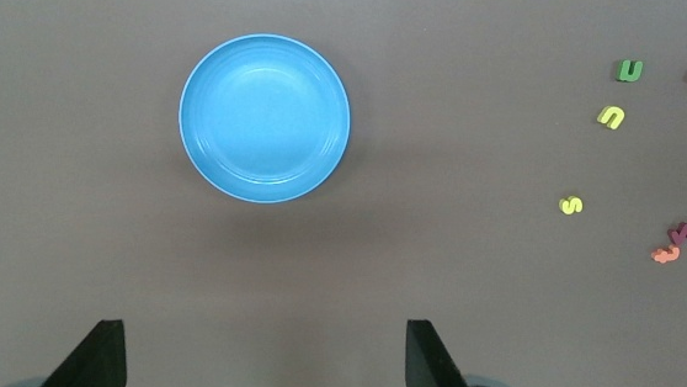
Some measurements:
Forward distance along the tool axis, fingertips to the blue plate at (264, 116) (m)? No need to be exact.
Roughly 0.41 m
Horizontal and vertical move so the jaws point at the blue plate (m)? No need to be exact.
Left 0.03 m, up 0.07 m
